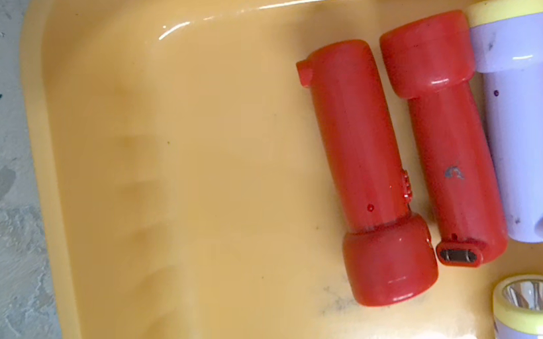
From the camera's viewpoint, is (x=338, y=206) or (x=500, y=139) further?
(x=338, y=206)

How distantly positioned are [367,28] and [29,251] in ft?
0.688

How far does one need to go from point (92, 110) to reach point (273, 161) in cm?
8.5

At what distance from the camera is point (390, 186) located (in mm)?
209

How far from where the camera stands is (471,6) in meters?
0.201

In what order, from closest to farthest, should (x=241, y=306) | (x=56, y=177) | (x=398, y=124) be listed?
(x=56, y=177) → (x=398, y=124) → (x=241, y=306)

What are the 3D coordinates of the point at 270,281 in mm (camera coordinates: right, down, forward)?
(2, 57, 259)

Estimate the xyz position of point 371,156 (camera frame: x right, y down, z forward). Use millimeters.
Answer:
(48, -6, 209)

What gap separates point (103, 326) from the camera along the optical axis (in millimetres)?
214

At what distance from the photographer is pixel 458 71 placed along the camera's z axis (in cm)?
19.6

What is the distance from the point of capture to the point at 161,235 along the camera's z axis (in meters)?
0.257

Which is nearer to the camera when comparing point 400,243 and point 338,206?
point 400,243

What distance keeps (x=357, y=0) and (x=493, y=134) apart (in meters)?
0.099

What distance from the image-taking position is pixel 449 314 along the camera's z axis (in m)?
0.247

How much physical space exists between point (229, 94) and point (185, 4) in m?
0.047

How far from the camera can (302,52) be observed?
0.242m

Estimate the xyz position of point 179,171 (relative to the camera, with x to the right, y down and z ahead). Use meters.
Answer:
(-0.044, 0.000, 0.259)

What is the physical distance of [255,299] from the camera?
26.1 centimetres

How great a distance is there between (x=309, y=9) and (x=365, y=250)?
123 mm

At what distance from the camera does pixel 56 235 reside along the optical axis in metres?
0.198

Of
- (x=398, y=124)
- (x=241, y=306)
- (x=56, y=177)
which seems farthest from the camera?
(x=241, y=306)

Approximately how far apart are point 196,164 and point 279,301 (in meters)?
0.084

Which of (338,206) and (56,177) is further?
(338,206)
